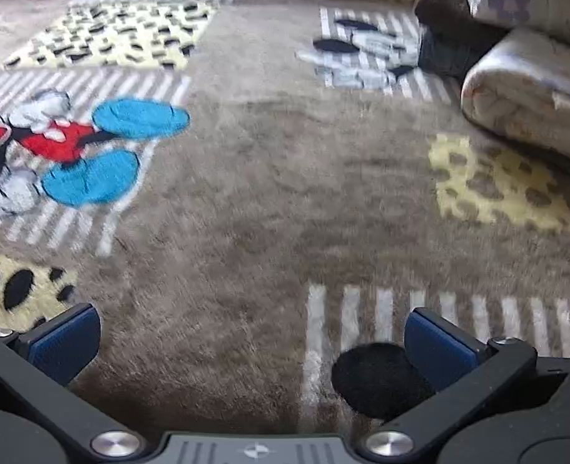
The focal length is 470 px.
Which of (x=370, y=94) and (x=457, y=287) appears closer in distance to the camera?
(x=457, y=287)

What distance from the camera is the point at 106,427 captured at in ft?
0.20

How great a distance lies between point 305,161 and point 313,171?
16 millimetres

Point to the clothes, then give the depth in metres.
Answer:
[566,27], 0.452 metres

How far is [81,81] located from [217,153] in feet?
0.80

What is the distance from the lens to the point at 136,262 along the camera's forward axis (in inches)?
13.35

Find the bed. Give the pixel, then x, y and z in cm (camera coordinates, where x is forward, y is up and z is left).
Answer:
(234, 177), at (40.5, 4.8, 4.4)

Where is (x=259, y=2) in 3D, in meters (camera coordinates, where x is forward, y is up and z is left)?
(0.735, 0.394, 0.039)

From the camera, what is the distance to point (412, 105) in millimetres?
505

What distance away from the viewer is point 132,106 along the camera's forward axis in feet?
1.59

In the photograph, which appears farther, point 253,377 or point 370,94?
point 370,94

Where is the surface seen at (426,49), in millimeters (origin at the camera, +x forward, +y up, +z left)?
(560, 237, -190)

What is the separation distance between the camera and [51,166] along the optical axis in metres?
0.41

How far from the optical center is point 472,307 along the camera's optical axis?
313 millimetres

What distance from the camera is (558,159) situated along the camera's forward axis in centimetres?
43.5

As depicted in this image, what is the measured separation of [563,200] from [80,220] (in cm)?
44.3

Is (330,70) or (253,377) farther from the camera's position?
(330,70)

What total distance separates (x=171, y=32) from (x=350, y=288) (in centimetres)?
50.2

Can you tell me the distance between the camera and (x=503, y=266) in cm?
33.6
